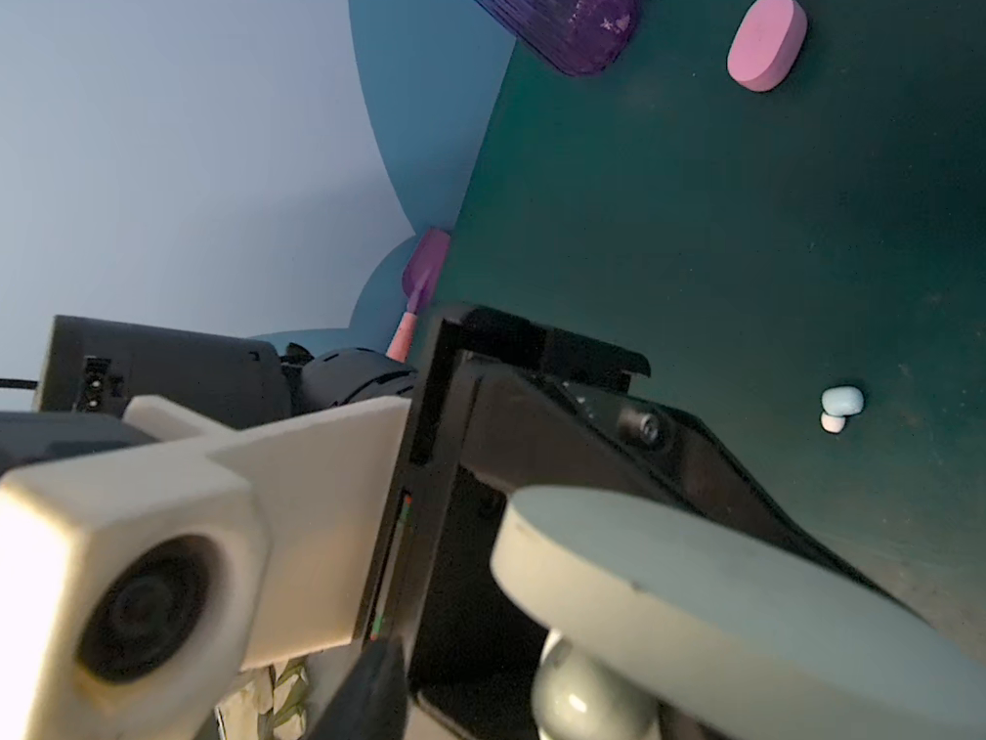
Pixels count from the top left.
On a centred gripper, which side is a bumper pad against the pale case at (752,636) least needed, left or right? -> left
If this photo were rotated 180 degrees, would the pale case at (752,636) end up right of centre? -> no
